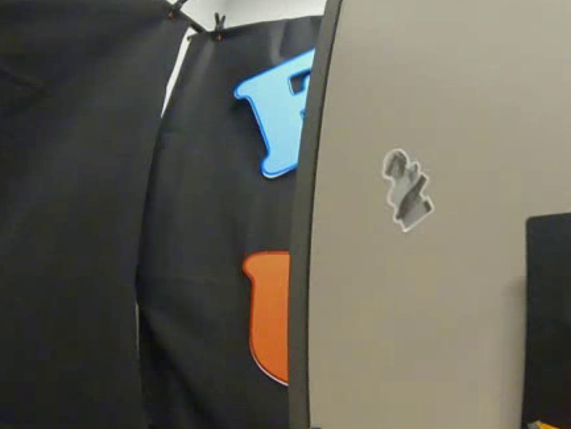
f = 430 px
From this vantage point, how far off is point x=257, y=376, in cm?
93.8
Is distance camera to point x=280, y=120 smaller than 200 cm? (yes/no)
yes
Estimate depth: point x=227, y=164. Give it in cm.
111.5
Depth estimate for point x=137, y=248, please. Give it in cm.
110.5
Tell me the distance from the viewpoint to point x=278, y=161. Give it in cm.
108.3
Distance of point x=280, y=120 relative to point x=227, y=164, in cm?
18.7
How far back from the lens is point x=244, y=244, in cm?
104.0
